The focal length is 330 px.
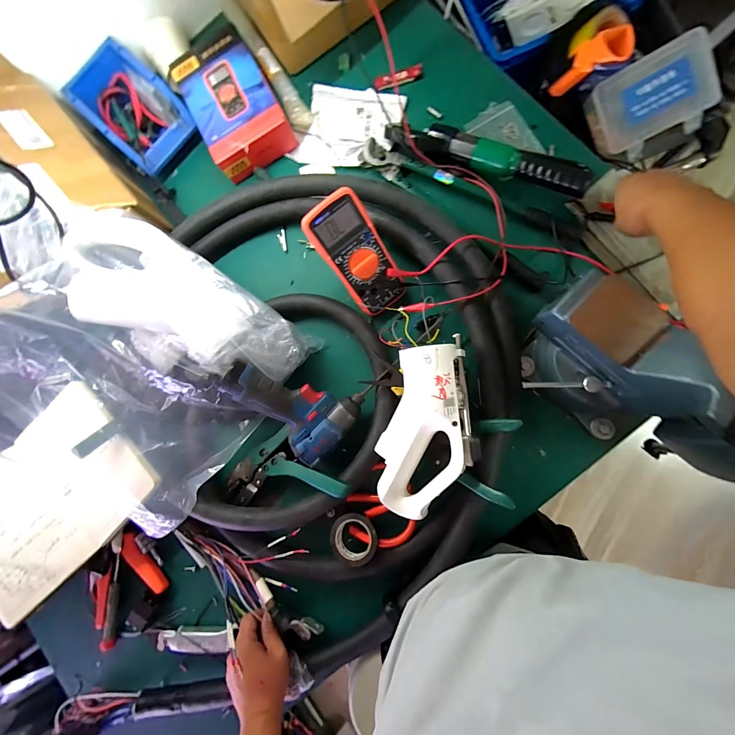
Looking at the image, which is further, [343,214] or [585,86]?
[585,86]

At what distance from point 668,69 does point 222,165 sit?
75.0 cm

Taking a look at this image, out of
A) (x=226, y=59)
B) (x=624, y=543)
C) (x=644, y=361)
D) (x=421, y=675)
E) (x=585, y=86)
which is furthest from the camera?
(x=624, y=543)

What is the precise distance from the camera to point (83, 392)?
1.589 ft

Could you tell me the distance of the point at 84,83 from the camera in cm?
54.0

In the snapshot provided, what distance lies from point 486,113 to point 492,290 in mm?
311

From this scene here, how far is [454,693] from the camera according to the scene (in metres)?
0.226

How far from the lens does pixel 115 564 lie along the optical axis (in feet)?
1.706

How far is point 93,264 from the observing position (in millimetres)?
439

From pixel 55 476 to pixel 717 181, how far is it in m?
2.194

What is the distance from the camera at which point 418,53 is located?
1.741ft

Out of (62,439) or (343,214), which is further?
(62,439)

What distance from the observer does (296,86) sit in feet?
1.850

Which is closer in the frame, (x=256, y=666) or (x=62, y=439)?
(x=256, y=666)

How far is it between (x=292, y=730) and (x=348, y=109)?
1.843 metres

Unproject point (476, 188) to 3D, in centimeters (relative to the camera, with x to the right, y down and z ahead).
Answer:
(16.7, -27.3, 50.1)

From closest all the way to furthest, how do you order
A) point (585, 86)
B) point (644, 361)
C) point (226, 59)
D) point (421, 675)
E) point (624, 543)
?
point (421, 675) → point (644, 361) → point (226, 59) → point (585, 86) → point (624, 543)

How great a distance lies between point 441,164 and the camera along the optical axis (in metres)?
0.501

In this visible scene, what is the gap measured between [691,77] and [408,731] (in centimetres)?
92.9

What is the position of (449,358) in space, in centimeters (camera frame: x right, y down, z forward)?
(10.1, -1.1, 40.3)

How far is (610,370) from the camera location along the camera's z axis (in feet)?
1.261

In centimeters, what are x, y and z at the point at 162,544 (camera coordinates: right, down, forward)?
(-33.0, 28.5, 52.8)

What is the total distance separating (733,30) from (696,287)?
1.650 meters
